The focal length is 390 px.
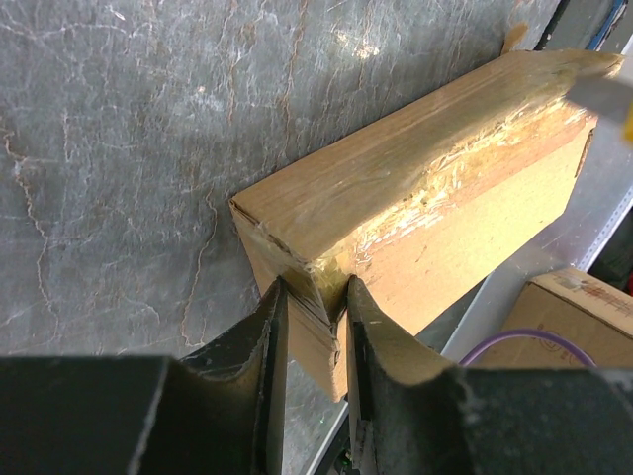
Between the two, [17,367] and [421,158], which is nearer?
[17,367]

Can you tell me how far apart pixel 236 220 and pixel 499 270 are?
0.310 metres

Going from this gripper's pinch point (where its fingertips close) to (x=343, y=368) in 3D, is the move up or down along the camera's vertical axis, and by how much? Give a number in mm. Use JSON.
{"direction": "down", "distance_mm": 34}

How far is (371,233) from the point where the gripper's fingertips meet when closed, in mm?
36

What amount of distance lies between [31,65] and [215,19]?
4.9cm

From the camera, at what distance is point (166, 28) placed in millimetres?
105

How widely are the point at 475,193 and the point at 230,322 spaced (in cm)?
12.1

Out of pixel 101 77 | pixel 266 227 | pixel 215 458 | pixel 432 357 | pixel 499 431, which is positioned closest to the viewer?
pixel 499 431

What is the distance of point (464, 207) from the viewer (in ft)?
0.530

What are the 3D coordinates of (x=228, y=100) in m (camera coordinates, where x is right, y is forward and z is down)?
(-0.030, 0.126, -0.045)

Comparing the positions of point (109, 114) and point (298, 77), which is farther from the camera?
point (298, 77)

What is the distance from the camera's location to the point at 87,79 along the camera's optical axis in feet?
0.326

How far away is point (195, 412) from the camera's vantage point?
0.047 m

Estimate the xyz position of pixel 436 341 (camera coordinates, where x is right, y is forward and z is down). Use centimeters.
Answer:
(10.6, 35.8, 9.5)

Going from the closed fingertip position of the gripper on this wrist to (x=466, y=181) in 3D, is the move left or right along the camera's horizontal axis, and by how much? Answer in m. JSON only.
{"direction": "right", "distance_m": 0.058}

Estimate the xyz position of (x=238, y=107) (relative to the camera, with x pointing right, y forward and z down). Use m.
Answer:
(-0.028, 0.129, -0.044)

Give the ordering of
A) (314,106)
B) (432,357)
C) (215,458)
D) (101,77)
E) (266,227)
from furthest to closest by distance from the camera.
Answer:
(314,106)
(266,227)
(101,77)
(432,357)
(215,458)

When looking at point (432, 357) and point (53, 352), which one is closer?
point (432, 357)

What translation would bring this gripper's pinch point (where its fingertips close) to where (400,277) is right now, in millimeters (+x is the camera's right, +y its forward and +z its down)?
(33, 9, -3)

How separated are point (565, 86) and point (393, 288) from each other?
115 mm

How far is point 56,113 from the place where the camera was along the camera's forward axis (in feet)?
0.324

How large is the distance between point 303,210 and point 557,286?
1.353 ft

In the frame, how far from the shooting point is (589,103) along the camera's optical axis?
0.533 ft

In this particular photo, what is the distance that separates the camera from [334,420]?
30.5 cm

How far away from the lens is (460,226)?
0.553 feet

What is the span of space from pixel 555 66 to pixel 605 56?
0.082 ft

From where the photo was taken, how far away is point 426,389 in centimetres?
4.2
